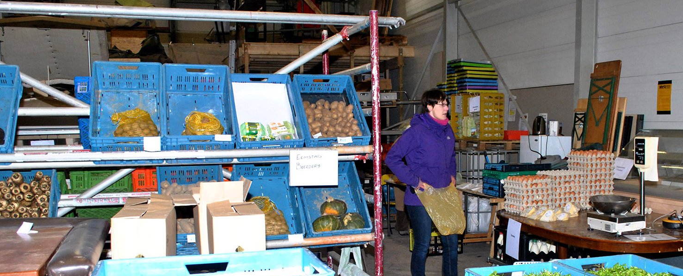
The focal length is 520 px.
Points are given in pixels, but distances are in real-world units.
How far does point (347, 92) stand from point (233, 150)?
1.19 m

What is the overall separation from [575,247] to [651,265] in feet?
6.75

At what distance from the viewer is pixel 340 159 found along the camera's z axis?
3.35 m

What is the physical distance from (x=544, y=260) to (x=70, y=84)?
18.9 ft

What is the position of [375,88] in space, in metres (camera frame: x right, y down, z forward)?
(0.21, -0.30, 3.14)

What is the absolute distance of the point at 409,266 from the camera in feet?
19.2

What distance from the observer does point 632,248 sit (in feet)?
11.0

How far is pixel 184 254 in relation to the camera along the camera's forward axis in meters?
2.87

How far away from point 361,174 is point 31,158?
229 inches

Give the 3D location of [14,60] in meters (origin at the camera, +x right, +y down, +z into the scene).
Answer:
(-4.28, -1.02, 6.79)

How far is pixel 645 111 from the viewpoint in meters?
5.61

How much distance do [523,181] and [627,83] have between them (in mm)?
2364

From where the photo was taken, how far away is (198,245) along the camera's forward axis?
9.07 feet

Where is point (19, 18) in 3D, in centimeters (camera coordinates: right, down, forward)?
(-433, -160, 698)

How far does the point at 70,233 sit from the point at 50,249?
249 millimetres

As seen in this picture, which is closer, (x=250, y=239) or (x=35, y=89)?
(x=250, y=239)

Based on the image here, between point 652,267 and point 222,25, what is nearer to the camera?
point 652,267

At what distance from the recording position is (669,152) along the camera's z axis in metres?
4.87

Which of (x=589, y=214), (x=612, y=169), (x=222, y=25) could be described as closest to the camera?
(x=589, y=214)

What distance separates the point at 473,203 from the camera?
657 centimetres

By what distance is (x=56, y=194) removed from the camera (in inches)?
134

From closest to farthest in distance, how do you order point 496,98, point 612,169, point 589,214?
point 589,214
point 612,169
point 496,98

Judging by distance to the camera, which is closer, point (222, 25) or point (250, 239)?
point (250, 239)
